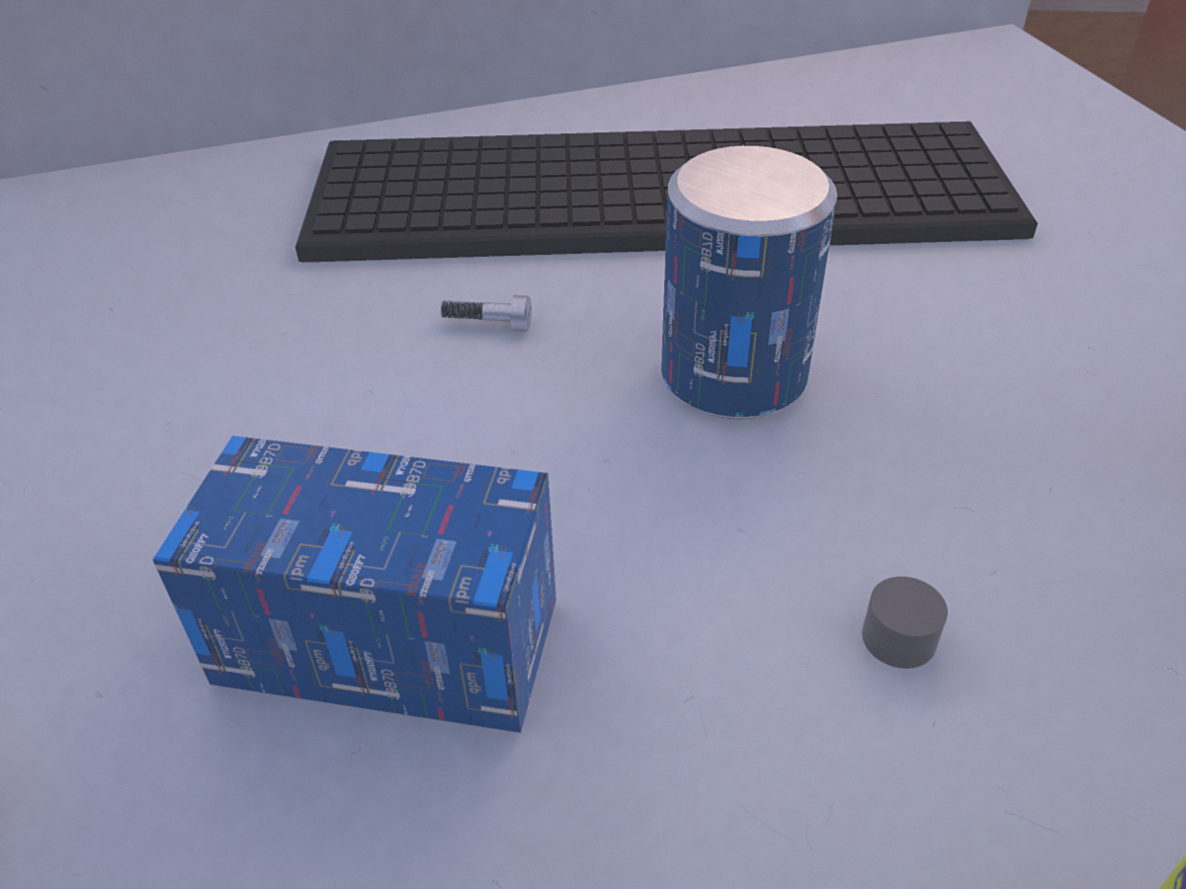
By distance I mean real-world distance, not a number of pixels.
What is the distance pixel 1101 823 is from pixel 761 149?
307 mm

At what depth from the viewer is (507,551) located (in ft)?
1.152

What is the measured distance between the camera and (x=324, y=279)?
0.605 meters

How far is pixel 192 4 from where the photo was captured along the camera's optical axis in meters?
0.664

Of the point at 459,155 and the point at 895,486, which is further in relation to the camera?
the point at 459,155

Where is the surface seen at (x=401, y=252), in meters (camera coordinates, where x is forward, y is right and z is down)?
(0.613, -0.112, -0.112)

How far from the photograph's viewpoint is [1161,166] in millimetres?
685

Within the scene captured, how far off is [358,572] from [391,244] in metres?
0.310

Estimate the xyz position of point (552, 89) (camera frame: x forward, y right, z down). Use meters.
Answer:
(0.776, -0.030, -0.263)

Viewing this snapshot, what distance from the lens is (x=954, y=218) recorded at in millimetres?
615

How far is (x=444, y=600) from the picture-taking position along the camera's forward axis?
33.7cm

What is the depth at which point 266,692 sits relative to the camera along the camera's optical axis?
398 mm

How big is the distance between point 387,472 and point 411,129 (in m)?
0.433

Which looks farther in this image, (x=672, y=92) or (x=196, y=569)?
(x=672, y=92)

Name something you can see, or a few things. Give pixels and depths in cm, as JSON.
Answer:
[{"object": "keyboard", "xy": [630, 189], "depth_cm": 64.7}, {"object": "cylinder", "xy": [903, 621], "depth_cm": 39.4}]

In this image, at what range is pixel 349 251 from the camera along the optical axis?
2.006 feet

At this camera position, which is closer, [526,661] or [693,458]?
[526,661]

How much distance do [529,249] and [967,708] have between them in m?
0.356
